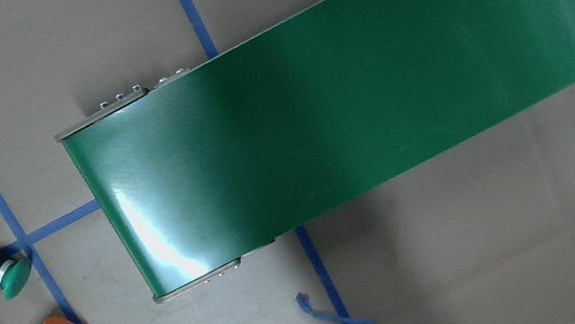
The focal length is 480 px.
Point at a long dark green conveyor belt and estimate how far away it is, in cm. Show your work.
Location: (455, 37)
Endpoints: (303, 11), (390, 177)
Apparent span = sqrt((390 - 303)^2 + (177 - 11)^2) = 187 px
Actual span: about 14.7 cm
Distance = focal length * actual span / apparent span = 480 * 14.7 / 187 = 37.7 cm
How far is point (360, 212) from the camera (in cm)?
47.1
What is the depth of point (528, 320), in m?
0.50
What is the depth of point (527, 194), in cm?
47.6
